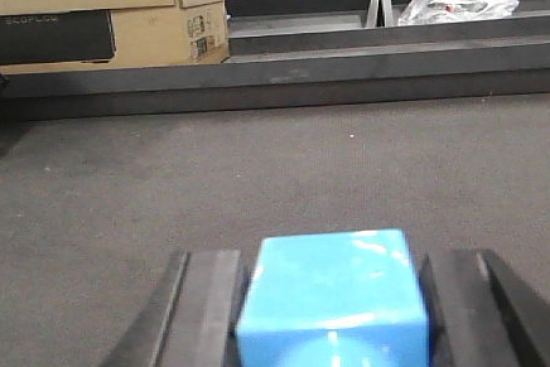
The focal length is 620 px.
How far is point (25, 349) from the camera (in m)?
0.505
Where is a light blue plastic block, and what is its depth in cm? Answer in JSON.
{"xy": [332, 329], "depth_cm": 8.9}
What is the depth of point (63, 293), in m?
0.569
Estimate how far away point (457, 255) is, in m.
0.109
